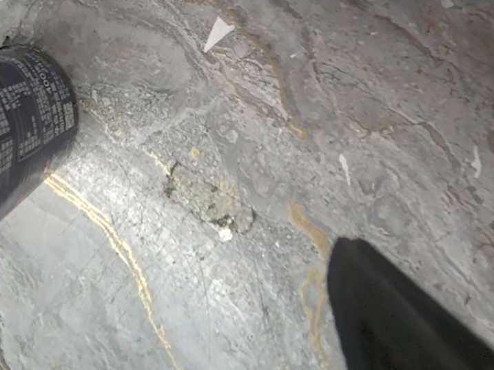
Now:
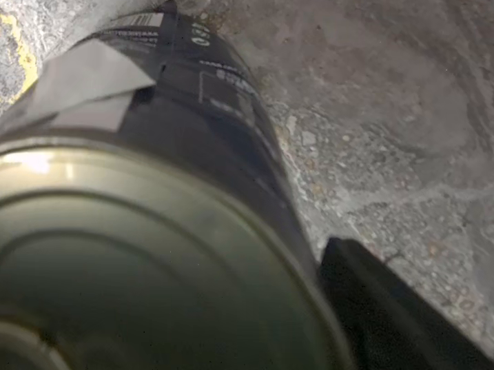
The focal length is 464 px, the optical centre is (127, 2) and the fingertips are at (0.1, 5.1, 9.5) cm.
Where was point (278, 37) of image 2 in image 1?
[74, 43]
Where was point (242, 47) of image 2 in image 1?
[56, 55]
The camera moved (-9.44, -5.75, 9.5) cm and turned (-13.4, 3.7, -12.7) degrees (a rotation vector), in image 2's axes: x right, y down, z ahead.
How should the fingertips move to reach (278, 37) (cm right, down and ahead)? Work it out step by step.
Match in image 1: (74, 43)
Lens distortion: small
Corrected for the turn = (74, 43) rotated by (13.4, -3.7, 12.7) degrees = (47, -82)
Shift in x = 47 - 278 = -231 px
Pixels from centre = 47 - 127 = -80 px
Depth = (focal length * move right - pixels from centre * move ahead) / shift = (464 * (-9.44) - (-80) * 9.5) / (-231) = (-4380.16 - (-760)) / (-231) = -3620.16 / (-231) = 15.7 cm
Right of the camera = (x - centre x) * depth / focal length = (278 - 127) * 15.7 / 464 = 5.1 cm
Down from the camera = (y - centre y) * depth / focal length = (37 - 2) * 15.7 / 464 = 1.2 cm
Offset = (right, down, depth) - fingertips = (5.1, 1.2, 15.7) - (0.1, 5.1, 9.5) = (5.0, -3.9, 6.2) cm
Between the fingers? no
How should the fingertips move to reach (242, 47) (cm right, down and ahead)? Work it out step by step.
Match in image 1: (56, 55)
Lens distortion: small
Corrected for the turn = (56, 55) rotated by (13.4, -3.7, 12.7) degrees = (27, -74)
Shift in x = 27 - 242 = -215 px
Pixels from centre = 27 - 127 = -100 px
Depth = (focal length * move right - pixels from centre * move ahead) / shift = (464 * (-9.44) - (-100) * 9.5) / (-215) = (-4380.16 - (-950)) / (-215) = -3430.16 / (-215) = 16.0 cm
Right of the camera = (x - centre x) * depth / focal length = (242 - 127) * 16.0 / 464 = 4.0 cm
Down from the camera = (y - centre y) * depth / focal length = (47 - 2) * 16.0 / 464 = 1.6 cm
Offset = (right, down, depth) - fingertips = (4.0, 1.6, 16.0) - (0.1, 5.1, 9.5) = (3.9, -3.5, 6.5) cm
Between the fingers? no
